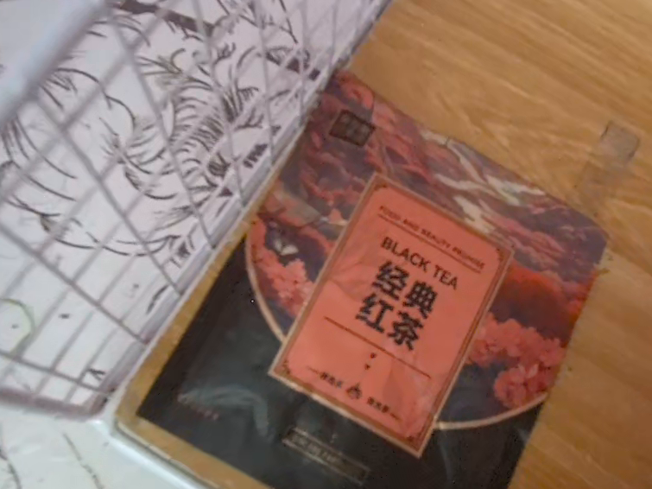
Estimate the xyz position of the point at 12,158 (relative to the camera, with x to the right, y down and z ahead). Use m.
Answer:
(-0.076, -0.018, 0.161)

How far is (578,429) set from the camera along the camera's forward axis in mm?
124

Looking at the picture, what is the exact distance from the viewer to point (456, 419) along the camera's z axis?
0.124 meters

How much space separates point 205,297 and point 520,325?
0.071m

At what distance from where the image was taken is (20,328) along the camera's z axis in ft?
0.480

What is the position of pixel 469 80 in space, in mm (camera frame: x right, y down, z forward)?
(38, -39, 156)

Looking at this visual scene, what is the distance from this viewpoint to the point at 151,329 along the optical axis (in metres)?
0.146

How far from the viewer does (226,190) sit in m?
0.159

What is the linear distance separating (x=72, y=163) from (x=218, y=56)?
47 millimetres

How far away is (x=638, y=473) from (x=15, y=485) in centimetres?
14.1

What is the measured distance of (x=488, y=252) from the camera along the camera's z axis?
13.4cm

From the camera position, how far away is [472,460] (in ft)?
0.400

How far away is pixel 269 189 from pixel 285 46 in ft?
0.177

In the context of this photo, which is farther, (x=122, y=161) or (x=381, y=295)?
(x=122, y=161)

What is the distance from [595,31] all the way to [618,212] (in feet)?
0.165

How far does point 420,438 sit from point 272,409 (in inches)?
1.29

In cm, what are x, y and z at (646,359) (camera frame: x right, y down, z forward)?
(7.8, 2.6, 13.0)

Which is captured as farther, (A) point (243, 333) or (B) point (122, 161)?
(B) point (122, 161)

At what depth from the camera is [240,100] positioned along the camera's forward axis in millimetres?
168

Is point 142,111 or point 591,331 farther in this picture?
point 142,111

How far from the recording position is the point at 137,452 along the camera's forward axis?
0.137 meters
